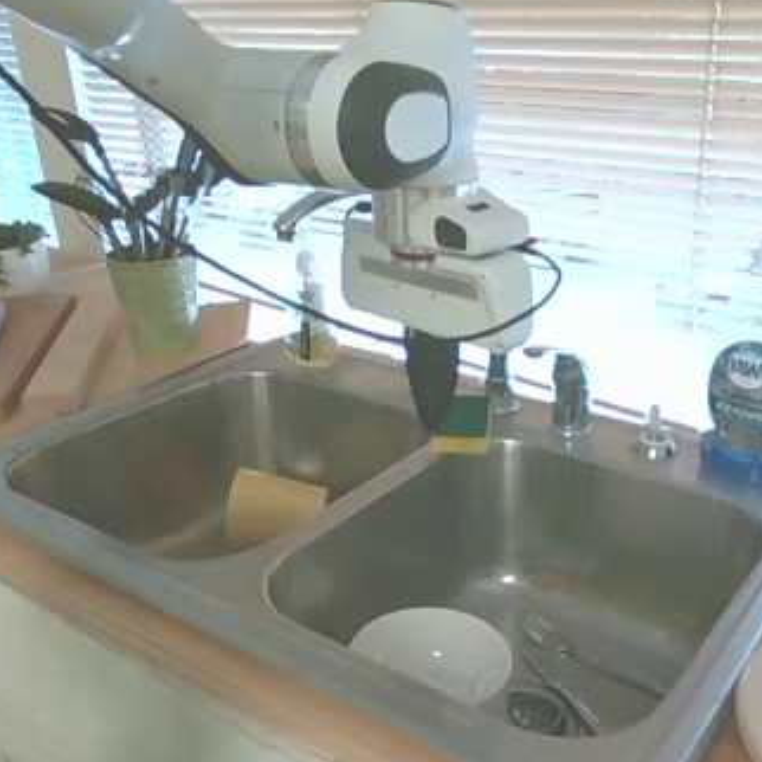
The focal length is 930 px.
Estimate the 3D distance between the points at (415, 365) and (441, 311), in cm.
7.6
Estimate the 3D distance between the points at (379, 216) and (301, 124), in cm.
12.6
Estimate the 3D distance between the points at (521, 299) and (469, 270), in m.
0.047
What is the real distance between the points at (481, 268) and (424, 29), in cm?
17.3
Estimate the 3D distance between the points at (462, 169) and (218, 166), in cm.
18.4
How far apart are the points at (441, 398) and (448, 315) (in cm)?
9.1
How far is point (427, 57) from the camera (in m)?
0.661
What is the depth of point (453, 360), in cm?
80.4
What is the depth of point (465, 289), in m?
0.735
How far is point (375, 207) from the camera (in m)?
0.740
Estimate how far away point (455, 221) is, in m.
0.698
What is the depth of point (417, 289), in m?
0.772
